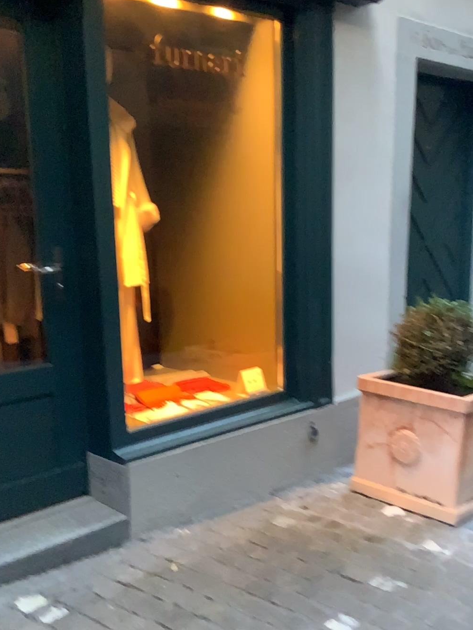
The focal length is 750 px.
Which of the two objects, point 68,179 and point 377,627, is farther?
point 68,179

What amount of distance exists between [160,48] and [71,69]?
35 cm

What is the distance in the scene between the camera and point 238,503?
130 inches

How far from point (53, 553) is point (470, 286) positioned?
130 inches

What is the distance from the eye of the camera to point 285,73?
3.44m

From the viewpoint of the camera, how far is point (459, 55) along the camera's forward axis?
427 cm

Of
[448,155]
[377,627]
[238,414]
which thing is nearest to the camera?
[377,627]

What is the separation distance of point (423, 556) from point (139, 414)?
4.25 feet

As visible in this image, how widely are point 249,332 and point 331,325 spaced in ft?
2.20

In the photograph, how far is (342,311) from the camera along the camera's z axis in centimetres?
370

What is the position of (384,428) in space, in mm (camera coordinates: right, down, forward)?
(679, 521, 3409)

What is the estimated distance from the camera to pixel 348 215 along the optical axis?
368cm

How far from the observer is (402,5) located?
3831mm

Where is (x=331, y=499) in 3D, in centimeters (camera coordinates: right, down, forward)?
(44, 86, 344)

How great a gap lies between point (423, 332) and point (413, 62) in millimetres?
1585

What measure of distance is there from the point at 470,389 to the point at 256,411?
0.95 meters

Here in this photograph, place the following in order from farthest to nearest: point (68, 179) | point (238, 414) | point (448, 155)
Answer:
point (448, 155)
point (238, 414)
point (68, 179)

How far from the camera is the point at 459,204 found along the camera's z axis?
4.81 meters

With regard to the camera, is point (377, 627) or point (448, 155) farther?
point (448, 155)

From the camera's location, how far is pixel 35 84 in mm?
2864

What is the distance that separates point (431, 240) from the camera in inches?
186

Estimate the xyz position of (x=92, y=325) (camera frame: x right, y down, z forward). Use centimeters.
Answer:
(-56, 4, 295)
